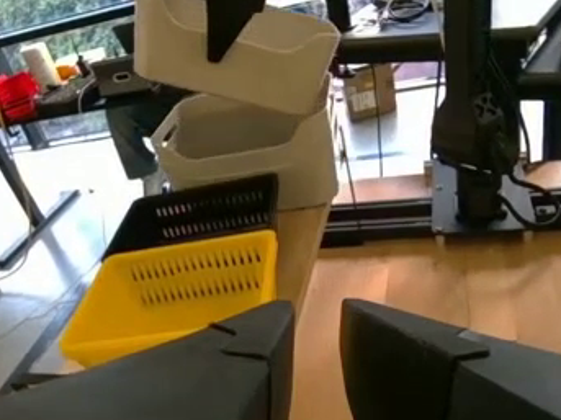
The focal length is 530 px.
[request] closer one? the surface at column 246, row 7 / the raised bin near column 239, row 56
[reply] The surface at column 246, row 7.
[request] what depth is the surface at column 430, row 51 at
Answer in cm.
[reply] It's roughly 114.2 cm from the lens.
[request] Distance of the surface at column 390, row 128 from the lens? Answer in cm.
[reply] About 289.9 cm from the camera.
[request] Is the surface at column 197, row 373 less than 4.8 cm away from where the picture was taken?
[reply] No.
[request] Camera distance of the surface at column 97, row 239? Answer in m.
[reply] Approximately 2.932 m.
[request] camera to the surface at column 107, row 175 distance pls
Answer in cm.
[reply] 351.6 cm or so.
